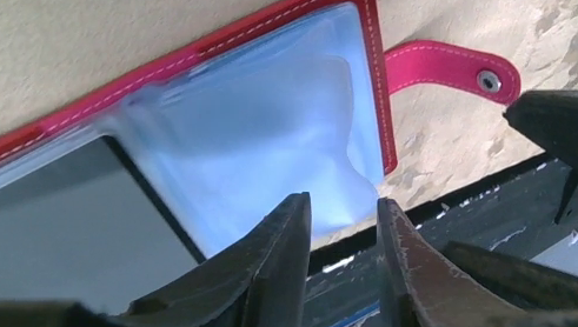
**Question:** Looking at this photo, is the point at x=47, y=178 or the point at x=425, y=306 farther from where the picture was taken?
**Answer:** The point at x=47, y=178.

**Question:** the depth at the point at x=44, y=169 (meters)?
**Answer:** 0.143 m.

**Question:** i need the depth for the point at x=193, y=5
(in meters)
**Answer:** 0.139 m.

